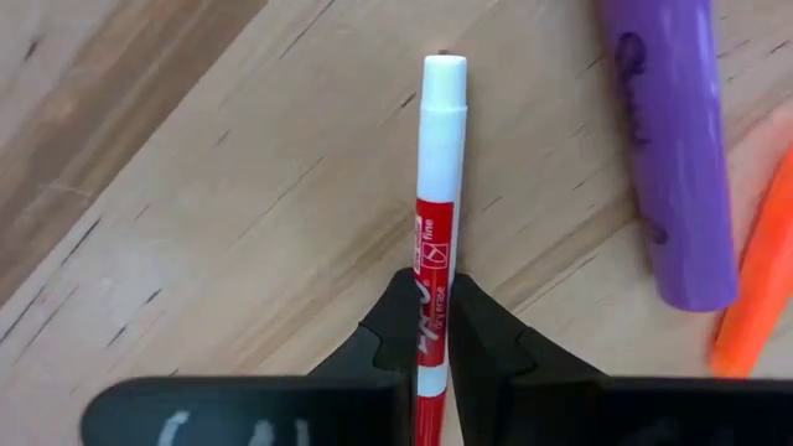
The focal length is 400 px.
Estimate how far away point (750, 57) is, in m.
0.085
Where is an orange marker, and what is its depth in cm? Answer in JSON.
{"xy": [757, 285], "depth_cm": 10.3}
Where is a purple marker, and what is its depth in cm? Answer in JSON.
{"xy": [662, 148], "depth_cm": 8.4}
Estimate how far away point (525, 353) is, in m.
0.065
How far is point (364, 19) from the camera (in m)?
0.081
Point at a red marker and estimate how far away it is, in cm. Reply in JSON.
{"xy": [435, 236], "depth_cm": 9.3}
